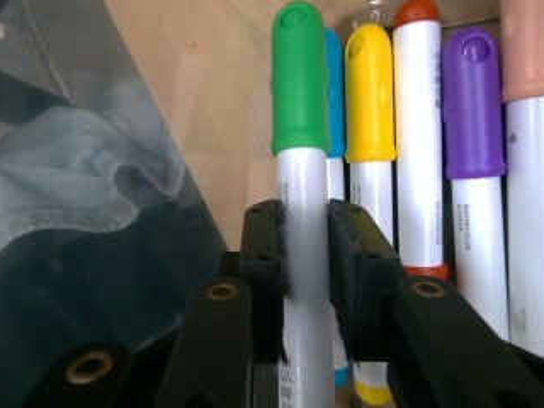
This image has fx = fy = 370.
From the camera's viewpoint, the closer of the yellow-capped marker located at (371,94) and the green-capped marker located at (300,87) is the green-capped marker.
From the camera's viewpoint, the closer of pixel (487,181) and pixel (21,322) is pixel (487,181).
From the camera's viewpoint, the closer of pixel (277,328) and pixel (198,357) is pixel (198,357).
